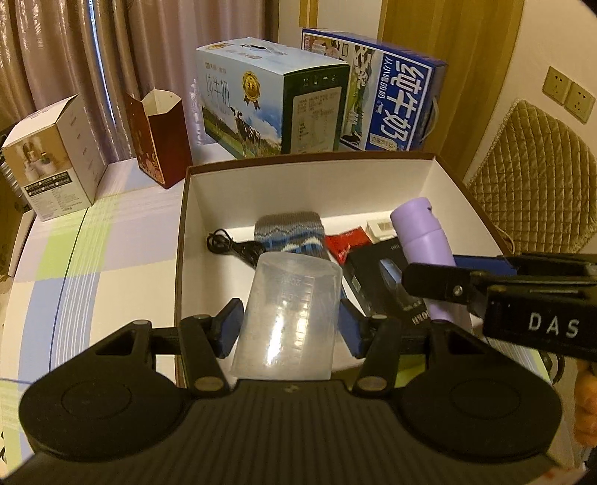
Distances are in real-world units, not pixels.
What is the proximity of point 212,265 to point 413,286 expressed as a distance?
10.75 inches

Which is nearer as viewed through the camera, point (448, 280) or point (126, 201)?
point (448, 280)

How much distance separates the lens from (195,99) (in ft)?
3.751

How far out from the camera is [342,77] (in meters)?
0.355

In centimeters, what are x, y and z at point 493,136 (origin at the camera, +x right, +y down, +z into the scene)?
(66.2, -32.8, 68.8)

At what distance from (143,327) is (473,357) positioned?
0.107m

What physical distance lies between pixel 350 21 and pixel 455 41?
26.2cm

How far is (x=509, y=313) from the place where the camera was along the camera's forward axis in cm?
7.5

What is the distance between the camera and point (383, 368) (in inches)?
2.59

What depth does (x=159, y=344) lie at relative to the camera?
88 mm

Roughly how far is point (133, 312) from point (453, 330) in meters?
0.346

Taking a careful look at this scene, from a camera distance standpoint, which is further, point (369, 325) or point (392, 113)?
point (392, 113)

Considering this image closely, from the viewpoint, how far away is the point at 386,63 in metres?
0.383

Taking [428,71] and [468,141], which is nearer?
[428,71]

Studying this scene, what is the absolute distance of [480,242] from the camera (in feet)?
0.943

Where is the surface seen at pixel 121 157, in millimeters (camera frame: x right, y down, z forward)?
(-869, -406, 1188)

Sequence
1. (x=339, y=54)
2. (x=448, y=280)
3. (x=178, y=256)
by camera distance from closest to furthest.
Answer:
1. (x=448, y=280)
2. (x=178, y=256)
3. (x=339, y=54)

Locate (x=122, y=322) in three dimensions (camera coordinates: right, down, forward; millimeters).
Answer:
(-214, 109, 292)

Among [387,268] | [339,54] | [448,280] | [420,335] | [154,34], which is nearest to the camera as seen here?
[420,335]

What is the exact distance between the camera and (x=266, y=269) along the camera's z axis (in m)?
0.149

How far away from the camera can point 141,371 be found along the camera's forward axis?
58 mm

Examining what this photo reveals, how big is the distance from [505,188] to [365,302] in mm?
687

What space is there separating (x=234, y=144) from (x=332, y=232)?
9.67 inches
